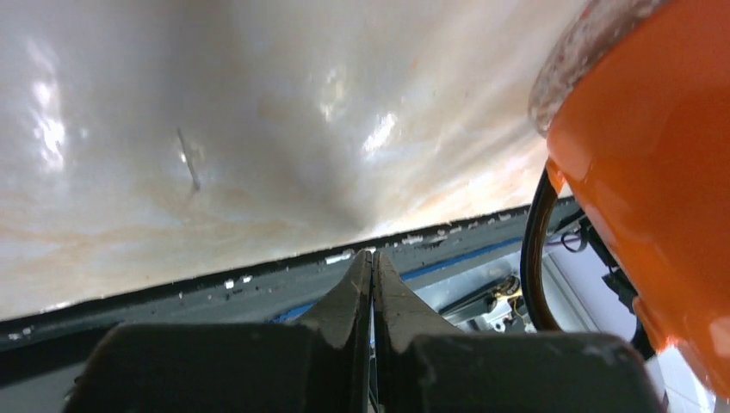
(1) Estimate the distance from the camera to pixel [473, 315].
Solution: ~36.1 inches.
(2) Depth estimate for pixel [96, 291], please.
Solution: ~3.8 inches.
(3) Ranking pixel [459, 176] and pixel [523, 188] by distance from the camera, which comes out farther?
Solution: Pixel [523, 188].
(4) What's the range from the camera to pixel [568, 312]?
Solution: ~37.5 inches.
(5) From the viewpoint of this shot, is pixel [665, 286] under 2.5 inches away?
Solution: No.
(6) Are the camera and pixel [552, 34] more than 6 inches apart?
Solution: No.
